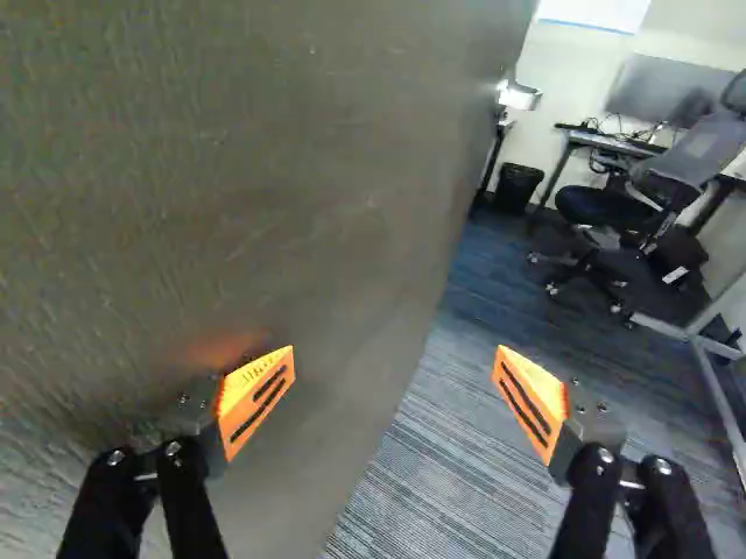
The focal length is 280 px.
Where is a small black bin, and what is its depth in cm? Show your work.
Location: (515, 188)
Edge pixels: (497, 185), (532, 194)
Size in the image = √((532 − 497)² + (194 − 185)²) = 36 px
True size ≈ 32.5 cm
Distance from the camera = focal length × true size / size in the image = 280 × 32.5 / 36 = 252.8 cm
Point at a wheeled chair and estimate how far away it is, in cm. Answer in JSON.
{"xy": [595, 209], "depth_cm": 150.4}
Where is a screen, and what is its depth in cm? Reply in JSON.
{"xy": [659, 92], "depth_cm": 185.2}
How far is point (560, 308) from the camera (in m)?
1.633
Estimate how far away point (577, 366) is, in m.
1.301
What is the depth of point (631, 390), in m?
1.224
